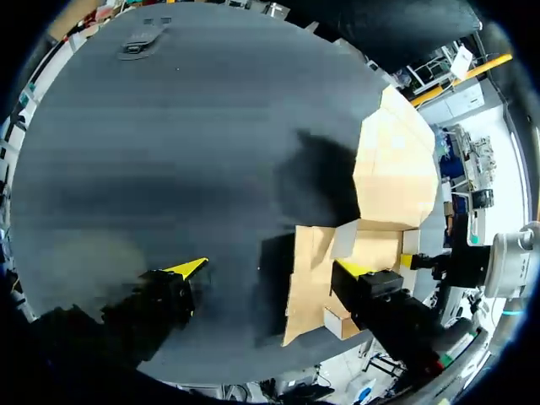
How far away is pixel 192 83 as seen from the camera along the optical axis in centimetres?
16.8

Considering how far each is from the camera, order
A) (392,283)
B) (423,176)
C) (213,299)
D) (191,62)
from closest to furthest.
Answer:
(392,283) → (213,299) → (191,62) → (423,176)

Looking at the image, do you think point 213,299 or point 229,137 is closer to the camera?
point 213,299

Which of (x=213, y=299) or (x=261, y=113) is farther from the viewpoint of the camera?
(x=261, y=113)

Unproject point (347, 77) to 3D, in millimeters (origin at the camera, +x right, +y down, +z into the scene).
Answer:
(160, -256, 289)

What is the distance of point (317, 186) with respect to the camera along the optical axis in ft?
0.683

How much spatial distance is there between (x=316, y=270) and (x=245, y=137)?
17.0 cm

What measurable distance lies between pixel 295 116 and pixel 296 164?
69 mm

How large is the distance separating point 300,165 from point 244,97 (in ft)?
0.357

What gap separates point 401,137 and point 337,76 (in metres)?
0.196

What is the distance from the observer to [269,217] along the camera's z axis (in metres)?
0.180

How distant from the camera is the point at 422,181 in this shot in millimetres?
211

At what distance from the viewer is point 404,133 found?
6.88 inches

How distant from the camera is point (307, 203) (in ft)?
0.655

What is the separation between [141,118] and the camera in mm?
141

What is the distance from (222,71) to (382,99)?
0.203m

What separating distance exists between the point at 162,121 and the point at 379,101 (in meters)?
0.437

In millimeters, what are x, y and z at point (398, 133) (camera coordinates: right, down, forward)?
(159, -80, 171)

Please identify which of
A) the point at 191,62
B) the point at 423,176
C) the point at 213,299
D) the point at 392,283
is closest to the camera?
the point at 392,283

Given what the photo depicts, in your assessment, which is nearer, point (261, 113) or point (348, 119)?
point (261, 113)

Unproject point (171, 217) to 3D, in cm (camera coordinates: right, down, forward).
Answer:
(-9.1, 1.8, 14.5)

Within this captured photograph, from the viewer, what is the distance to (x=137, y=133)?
13.9 centimetres

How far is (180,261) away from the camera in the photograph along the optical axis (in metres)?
0.142
